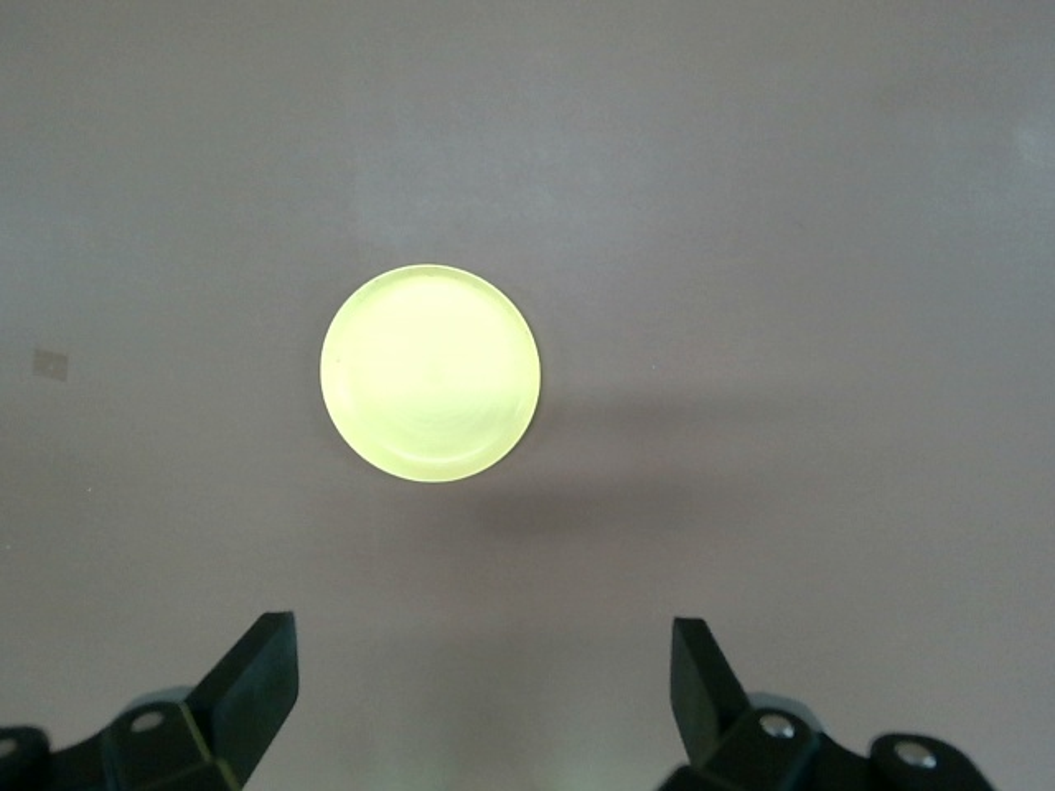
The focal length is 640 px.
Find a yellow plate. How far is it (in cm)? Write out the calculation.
Pixel: (431, 369)
Endpoints: (351, 295), (506, 450)
Apparent size = √((506 - 351)² + (450 - 295)²) = 219 px
True size ≈ 18.6 cm
Distance from the camera = focal length · true size / apparent size = 640 · 18.6 / 219 = 54.4 cm
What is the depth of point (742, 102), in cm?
52.0
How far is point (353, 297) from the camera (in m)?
0.537
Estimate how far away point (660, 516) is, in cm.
57.4
